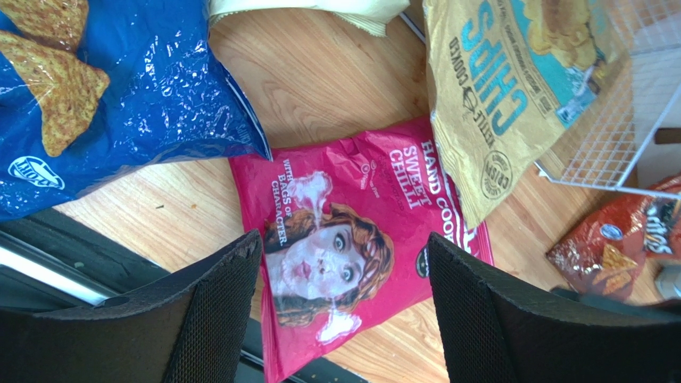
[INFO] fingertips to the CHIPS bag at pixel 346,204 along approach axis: 9.6 centimeters.
